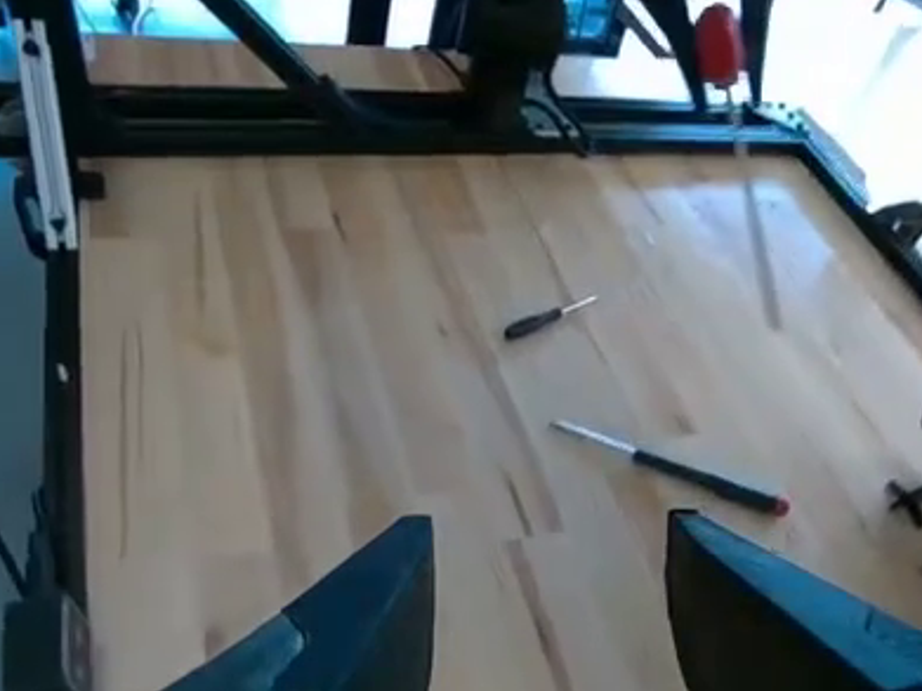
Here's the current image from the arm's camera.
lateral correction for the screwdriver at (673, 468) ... Right
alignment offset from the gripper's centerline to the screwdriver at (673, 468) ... Right by 5 in, down by 6 in
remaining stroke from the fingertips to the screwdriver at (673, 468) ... 15 in
